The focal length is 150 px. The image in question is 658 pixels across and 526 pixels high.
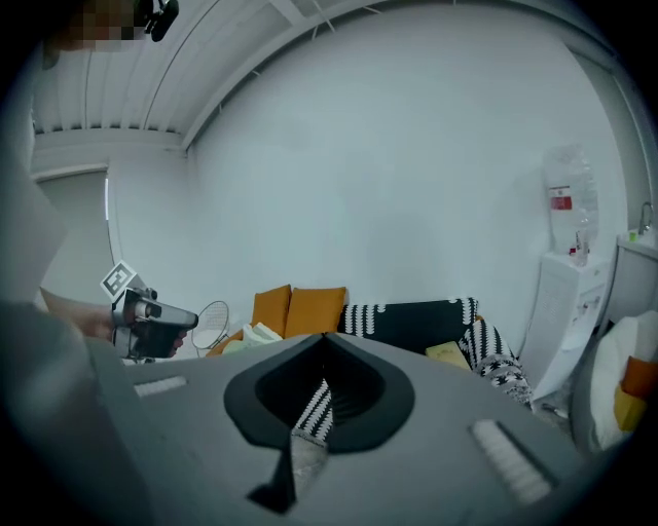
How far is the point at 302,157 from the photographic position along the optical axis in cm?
105.2

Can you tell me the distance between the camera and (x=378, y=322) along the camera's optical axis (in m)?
0.984

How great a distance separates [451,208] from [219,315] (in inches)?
103.39

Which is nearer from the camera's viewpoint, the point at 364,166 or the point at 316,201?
the point at 364,166

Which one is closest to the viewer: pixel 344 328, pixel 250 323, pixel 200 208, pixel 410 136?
pixel 410 136

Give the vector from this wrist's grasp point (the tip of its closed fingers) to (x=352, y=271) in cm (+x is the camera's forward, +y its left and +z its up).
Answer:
(97.7, -19.8, -2.1)

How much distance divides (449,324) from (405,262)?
1.589 ft

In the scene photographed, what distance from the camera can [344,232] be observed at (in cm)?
104.7

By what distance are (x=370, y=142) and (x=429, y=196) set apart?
0.507m

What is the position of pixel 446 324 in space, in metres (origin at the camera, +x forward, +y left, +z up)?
(0.778, -0.752, -0.390)

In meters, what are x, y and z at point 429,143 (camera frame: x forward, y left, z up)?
(0.689, -0.619, 0.702)

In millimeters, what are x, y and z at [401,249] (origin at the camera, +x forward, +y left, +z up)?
(915, -480, 76)

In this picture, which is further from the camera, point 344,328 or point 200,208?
point 200,208

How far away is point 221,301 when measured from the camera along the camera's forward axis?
1.823 meters

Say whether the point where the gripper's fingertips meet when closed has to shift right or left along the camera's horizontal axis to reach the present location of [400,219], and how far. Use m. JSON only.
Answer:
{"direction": "right", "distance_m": 0.469}

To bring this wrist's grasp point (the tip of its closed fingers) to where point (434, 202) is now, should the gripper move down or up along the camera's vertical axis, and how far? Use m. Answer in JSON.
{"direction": "up", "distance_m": 0.396}

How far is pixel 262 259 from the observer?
1426 mm

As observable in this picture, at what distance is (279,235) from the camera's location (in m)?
1.290

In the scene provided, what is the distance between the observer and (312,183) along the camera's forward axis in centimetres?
106.8

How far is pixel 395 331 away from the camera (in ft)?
3.020

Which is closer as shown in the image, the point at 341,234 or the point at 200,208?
the point at 341,234

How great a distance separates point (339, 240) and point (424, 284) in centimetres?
63.3

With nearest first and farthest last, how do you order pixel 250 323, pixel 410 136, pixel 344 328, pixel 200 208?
1. pixel 410 136
2. pixel 344 328
3. pixel 250 323
4. pixel 200 208

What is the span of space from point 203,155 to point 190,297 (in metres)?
2.029

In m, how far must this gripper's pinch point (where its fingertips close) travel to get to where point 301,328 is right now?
1.104

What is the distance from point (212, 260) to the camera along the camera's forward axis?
1.829 m

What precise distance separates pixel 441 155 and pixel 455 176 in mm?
147
